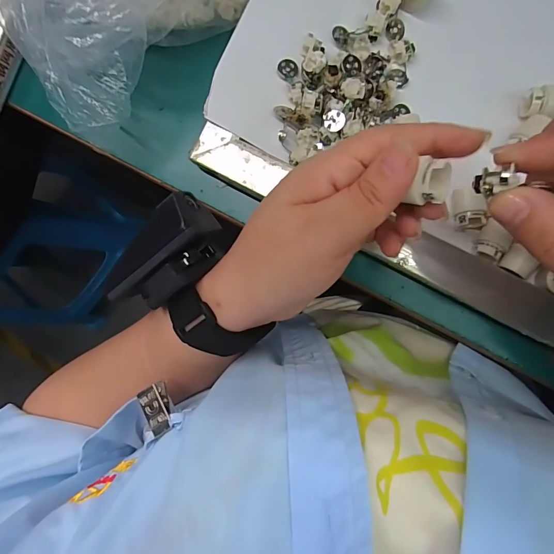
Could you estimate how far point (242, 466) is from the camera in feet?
0.473

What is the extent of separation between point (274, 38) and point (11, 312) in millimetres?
924

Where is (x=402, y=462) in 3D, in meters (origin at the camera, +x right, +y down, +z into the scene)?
(0.052, 0.076, 0.150)

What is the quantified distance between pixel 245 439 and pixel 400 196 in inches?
4.84

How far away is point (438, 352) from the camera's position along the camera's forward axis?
27.7 centimetres

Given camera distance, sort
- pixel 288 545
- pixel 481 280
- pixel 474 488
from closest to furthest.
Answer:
1. pixel 288 545
2. pixel 474 488
3. pixel 481 280

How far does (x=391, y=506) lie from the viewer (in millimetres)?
142

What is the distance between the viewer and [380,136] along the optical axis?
0.545 ft

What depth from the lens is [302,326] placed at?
28.4 cm

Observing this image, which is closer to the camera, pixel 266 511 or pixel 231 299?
pixel 266 511

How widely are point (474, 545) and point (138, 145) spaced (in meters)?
0.329

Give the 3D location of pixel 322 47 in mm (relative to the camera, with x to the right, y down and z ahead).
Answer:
(33, -165, 263)

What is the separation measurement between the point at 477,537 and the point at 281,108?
0.267 metres

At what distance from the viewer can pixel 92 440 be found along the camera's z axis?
209 millimetres

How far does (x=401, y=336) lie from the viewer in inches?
11.24

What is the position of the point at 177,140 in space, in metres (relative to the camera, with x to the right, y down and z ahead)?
(-0.088, -0.120, 0.322)

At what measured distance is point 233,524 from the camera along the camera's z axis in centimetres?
12.8

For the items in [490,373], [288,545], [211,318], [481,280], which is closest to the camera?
[288,545]

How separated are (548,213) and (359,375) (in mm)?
124

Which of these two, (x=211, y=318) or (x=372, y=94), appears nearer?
(x=211, y=318)

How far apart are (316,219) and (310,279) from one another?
0.027 metres

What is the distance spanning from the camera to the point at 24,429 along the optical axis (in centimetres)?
23.7

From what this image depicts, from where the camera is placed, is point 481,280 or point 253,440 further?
point 481,280
